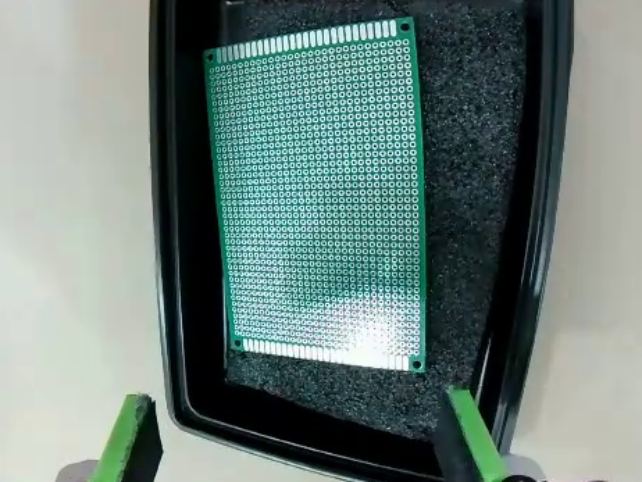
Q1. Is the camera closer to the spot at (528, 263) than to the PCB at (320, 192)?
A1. yes

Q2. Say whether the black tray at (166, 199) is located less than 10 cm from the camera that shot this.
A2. no

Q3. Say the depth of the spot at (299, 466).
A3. 18.1 cm

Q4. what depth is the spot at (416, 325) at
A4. 17.2 cm

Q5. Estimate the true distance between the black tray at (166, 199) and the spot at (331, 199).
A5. 6.0 cm

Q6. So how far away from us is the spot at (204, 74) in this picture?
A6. 17.9 cm

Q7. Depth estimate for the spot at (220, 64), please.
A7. 17.6 cm

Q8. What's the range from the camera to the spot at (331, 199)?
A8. 17.3 cm

